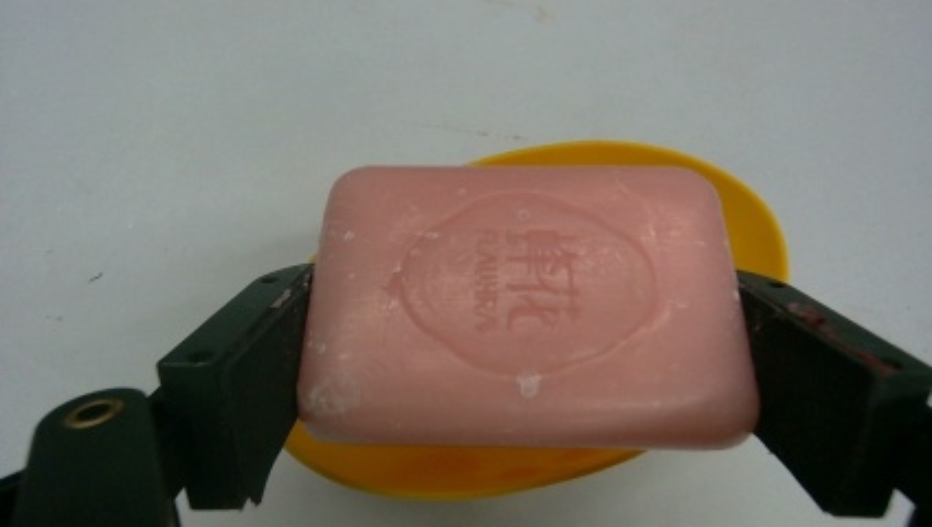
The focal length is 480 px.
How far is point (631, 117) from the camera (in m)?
0.200
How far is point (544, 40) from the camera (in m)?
0.214
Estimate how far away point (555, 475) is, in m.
0.098
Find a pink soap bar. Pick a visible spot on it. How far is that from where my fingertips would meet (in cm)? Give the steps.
Where the fingertips would meet: pixel (509, 291), depth ≈ 11.2 cm
Pink soap bar: pixel (526, 321), depth ≈ 7.7 cm
Ahead = object depth - fingertip depth = 7.7 - 11.2 = -3.5 cm
Right of the fingertips ≈ -0.1 cm
Down from the fingertips ≈ 0.3 cm
Straight-line distance = √(ahead² + right² + down²) = √((-3.5)² + (-0.1)² + 0.3²) = 3.5 cm
